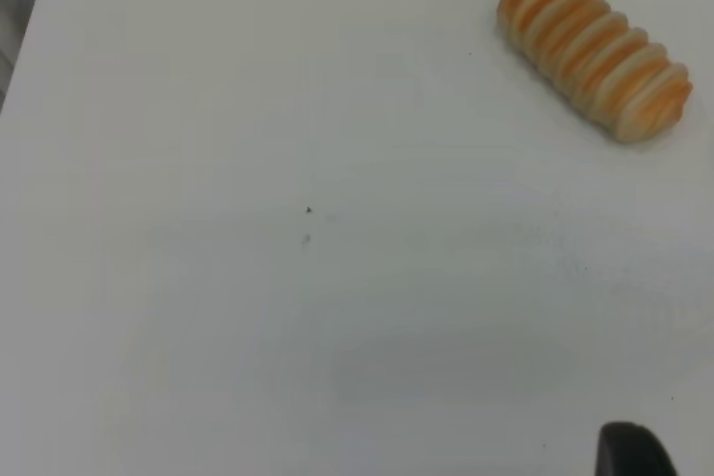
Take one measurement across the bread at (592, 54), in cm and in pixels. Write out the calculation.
Real span ≈ 6.0 cm
Endpoints: (562, 91), (625, 16)
Apparent span = √((625 - 562)² + (91 - 16)²) = 98 px
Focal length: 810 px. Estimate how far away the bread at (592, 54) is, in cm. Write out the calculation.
Depth = focal length × real span / apparent span = 810 × 6.0 / 98 = 49.6 cm
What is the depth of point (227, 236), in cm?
49.5
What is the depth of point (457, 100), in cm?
54.1
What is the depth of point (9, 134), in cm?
53.2
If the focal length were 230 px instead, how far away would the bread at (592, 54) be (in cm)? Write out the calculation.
Depth = focal length × real span / apparent span = 230 × 6.0 / 98 = 14.1 cm
